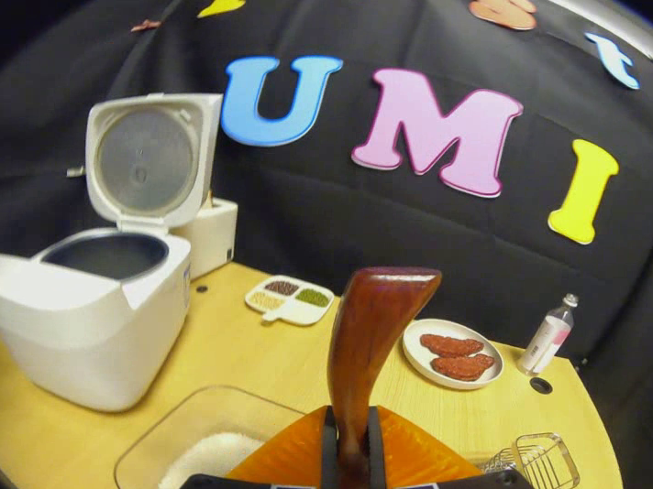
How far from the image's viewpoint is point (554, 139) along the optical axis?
50.7 cm

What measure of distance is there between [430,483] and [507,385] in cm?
45.8

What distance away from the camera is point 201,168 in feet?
1.240

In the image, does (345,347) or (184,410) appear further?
(184,410)

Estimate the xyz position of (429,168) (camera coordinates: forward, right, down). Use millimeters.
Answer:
(617, 228, -202)

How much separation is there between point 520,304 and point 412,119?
58.1cm

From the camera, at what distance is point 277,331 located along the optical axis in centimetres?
47.4

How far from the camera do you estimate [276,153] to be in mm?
703

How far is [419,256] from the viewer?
66.5 cm

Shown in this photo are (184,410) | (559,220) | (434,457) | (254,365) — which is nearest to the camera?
(434,457)

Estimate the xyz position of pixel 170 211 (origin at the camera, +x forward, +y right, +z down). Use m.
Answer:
(0.415, -0.247, -0.066)

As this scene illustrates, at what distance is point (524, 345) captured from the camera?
629 mm

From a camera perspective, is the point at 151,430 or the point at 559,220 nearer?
the point at 151,430

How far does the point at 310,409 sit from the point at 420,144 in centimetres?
62.3

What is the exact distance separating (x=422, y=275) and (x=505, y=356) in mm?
548

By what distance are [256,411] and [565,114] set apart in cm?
93.6

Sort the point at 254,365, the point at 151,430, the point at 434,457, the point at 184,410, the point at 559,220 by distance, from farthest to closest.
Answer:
the point at 559,220
the point at 254,365
the point at 184,410
the point at 151,430
the point at 434,457

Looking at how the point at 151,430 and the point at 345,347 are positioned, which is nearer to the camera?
the point at 345,347

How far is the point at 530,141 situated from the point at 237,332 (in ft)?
2.538

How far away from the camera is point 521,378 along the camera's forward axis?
385 millimetres

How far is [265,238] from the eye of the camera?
0.766 metres

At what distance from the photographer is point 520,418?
0.289m

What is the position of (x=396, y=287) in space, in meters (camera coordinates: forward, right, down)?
(0.082, 0.020, 0.014)
